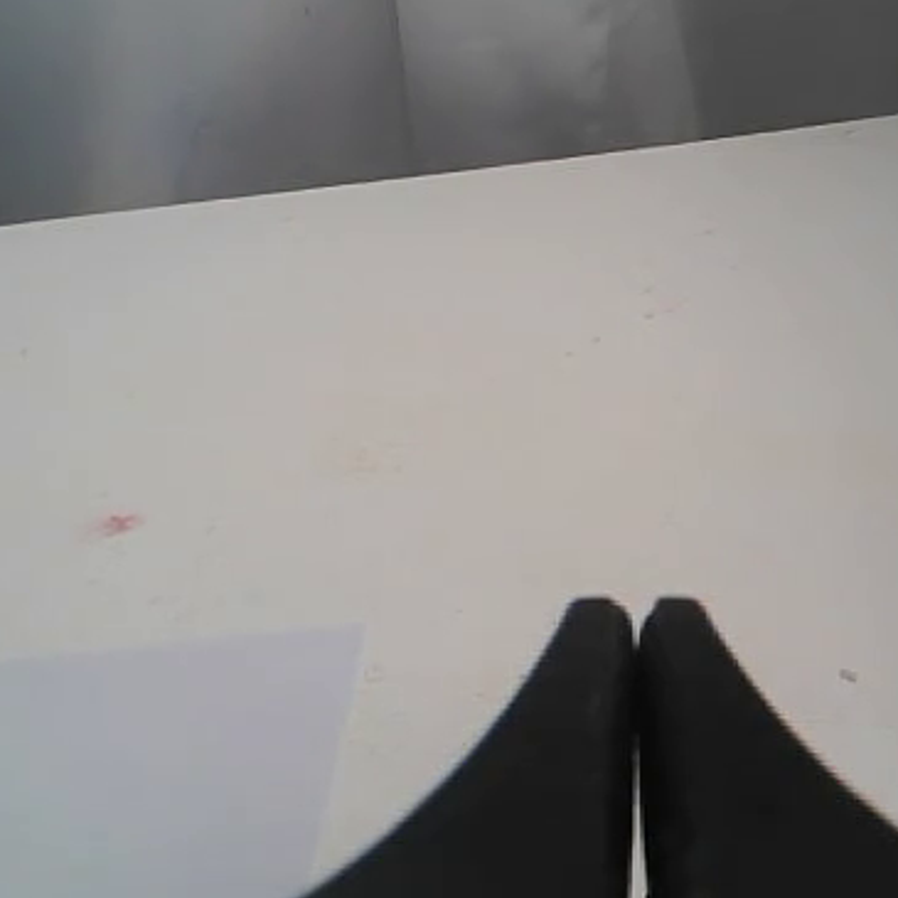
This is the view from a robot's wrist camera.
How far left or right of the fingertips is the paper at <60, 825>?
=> Left by 15.0 cm
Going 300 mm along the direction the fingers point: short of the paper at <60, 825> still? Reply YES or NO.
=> NO
